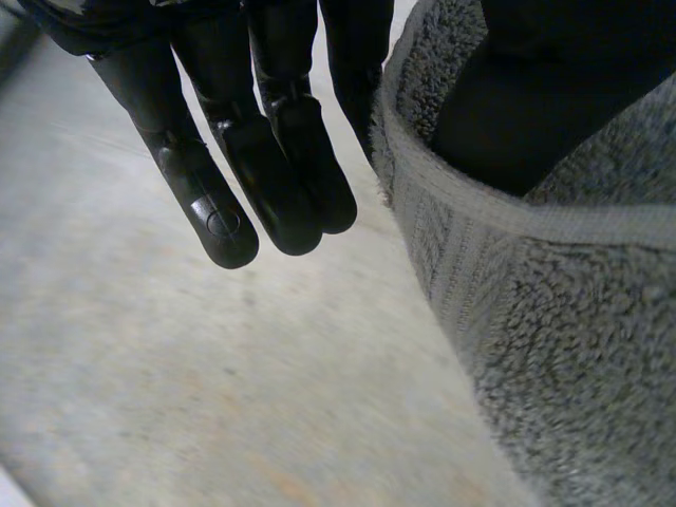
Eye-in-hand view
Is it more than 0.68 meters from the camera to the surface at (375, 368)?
no
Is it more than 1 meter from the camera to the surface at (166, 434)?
no
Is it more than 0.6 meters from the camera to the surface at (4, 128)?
yes
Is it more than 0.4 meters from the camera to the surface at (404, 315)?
yes
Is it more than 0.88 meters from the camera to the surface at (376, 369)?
no
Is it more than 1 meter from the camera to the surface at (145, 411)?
no
